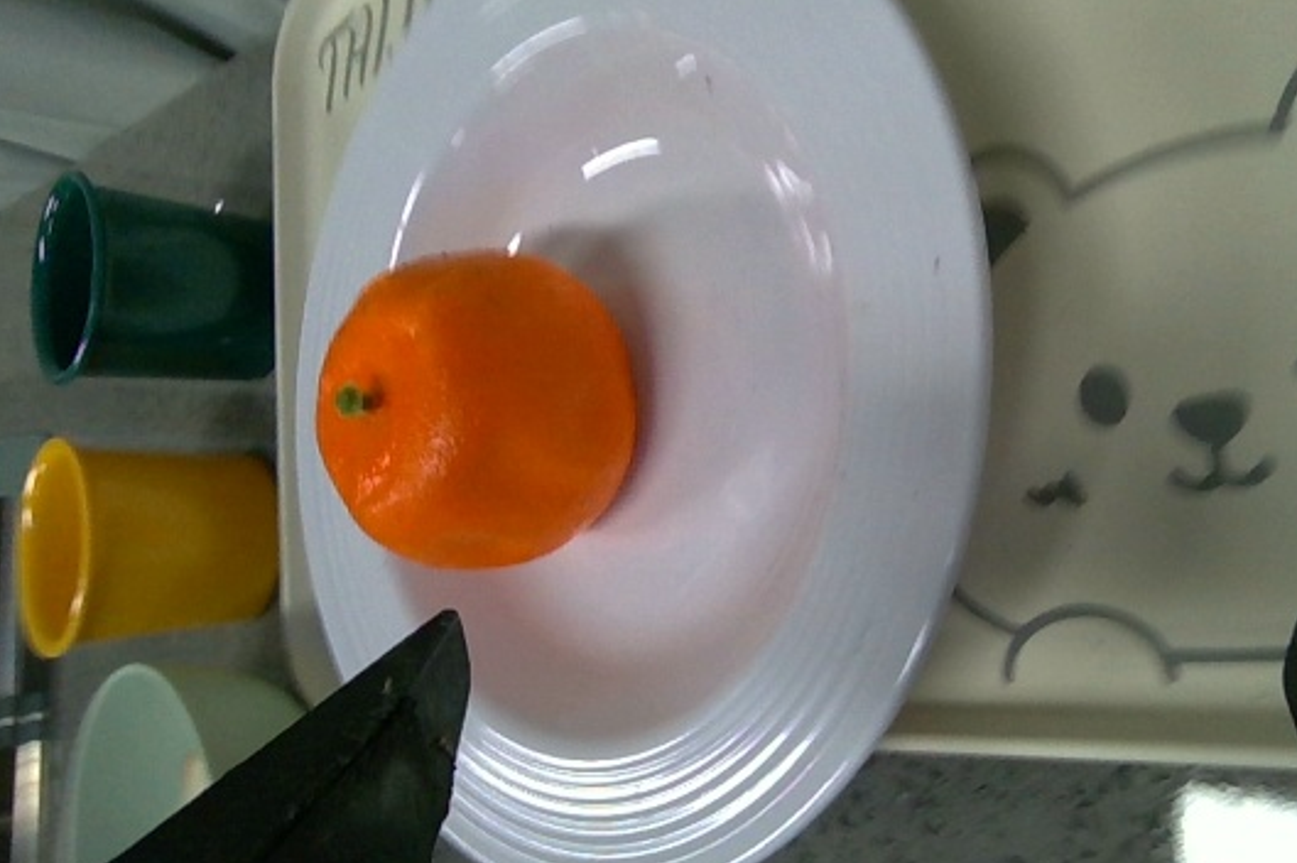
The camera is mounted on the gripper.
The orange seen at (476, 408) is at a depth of 7.8 inches.
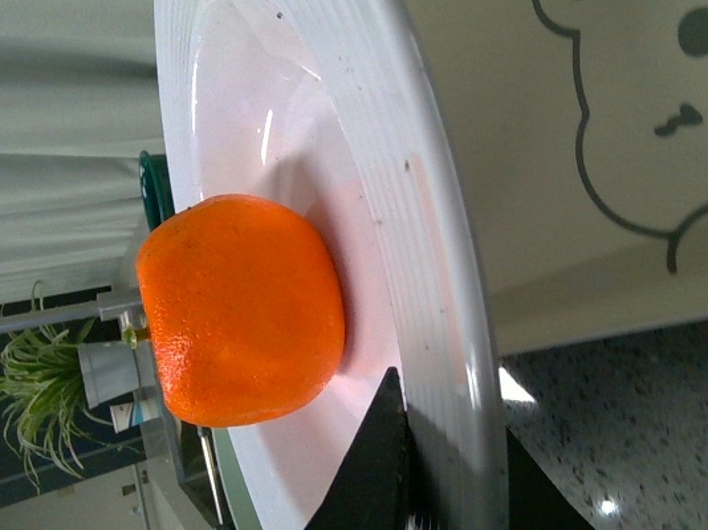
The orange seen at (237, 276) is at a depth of 5.6 inches.
